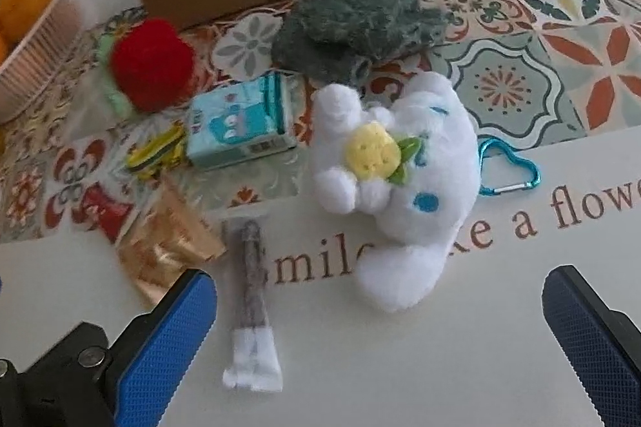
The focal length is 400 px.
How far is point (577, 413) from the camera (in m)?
0.162
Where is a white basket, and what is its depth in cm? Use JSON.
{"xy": [51, 44], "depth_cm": 34.9}
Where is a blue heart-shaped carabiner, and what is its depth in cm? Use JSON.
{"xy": [520, 161], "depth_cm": 23.7}
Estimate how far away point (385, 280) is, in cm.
19.1
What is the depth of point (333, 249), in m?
0.230
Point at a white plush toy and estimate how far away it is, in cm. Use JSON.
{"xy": [402, 164], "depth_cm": 18.9}
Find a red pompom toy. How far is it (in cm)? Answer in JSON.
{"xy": [151, 62], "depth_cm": 26.8}
